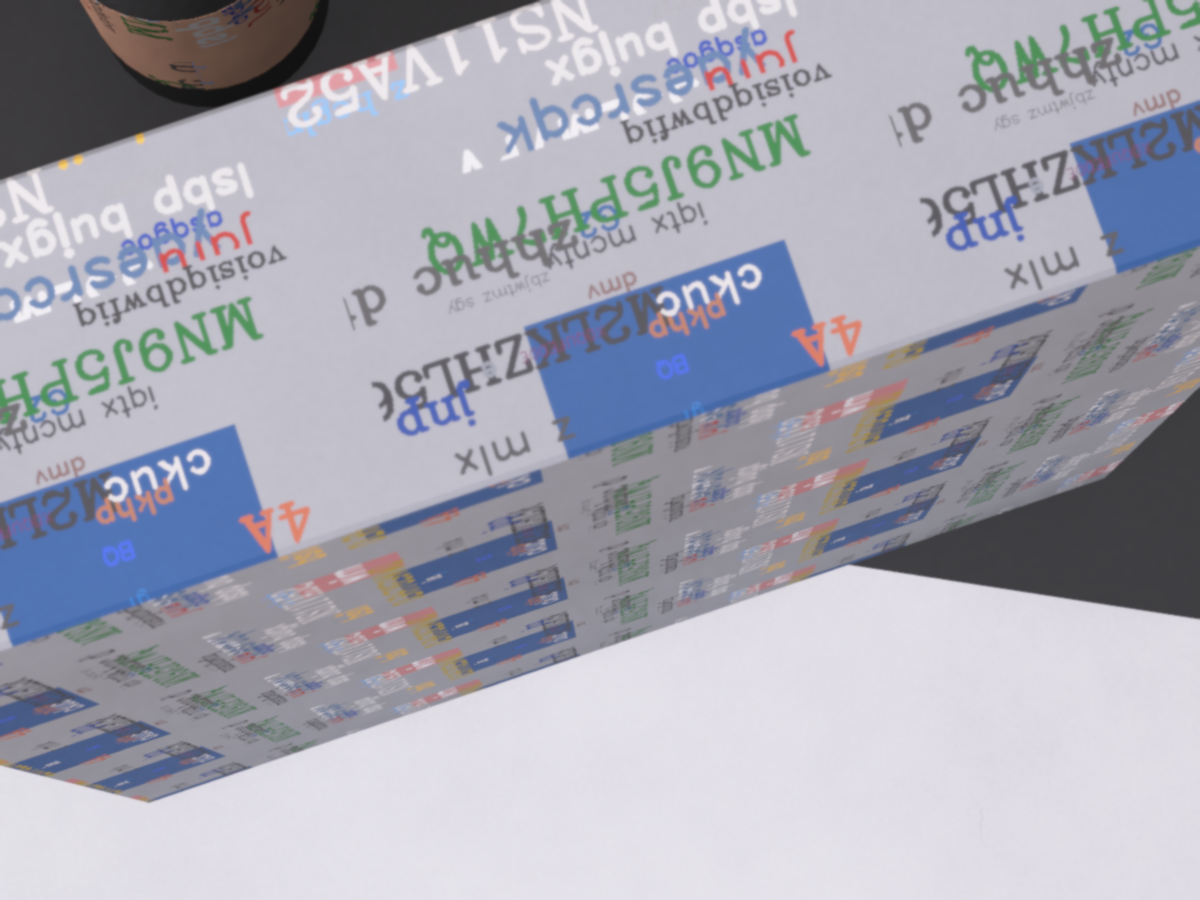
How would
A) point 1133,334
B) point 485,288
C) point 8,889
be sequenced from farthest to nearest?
point 8,889 > point 1133,334 > point 485,288

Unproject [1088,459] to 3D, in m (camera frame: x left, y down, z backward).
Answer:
(-0.094, 0.002, -0.601)

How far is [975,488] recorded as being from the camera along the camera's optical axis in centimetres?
58.3

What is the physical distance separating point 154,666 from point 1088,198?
0.485 feet

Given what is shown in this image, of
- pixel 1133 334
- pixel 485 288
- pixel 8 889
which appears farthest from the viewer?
pixel 8 889

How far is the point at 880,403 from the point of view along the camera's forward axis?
0.426 meters

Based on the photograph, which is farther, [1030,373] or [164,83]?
[164,83]

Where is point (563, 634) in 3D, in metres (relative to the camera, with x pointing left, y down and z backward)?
(0.007, 0.035, -0.591)

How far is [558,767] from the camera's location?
645 millimetres

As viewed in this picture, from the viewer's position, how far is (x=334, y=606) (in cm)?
44.2

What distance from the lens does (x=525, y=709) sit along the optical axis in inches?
25.47

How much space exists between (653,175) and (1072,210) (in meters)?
0.052

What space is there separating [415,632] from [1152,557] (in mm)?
204

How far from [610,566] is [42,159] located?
8.43 inches

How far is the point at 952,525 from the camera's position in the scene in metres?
0.641

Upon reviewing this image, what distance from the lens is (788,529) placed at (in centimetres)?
54.3

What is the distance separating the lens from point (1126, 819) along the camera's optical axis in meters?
0.642

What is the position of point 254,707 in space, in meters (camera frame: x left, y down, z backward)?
(0.059, 0.044, -0.534)

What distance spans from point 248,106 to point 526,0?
288mm

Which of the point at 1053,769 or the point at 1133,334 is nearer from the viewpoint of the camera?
the point at 1133,334

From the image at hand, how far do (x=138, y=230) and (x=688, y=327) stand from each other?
0.226 ft

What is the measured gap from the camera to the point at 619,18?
38.9cm
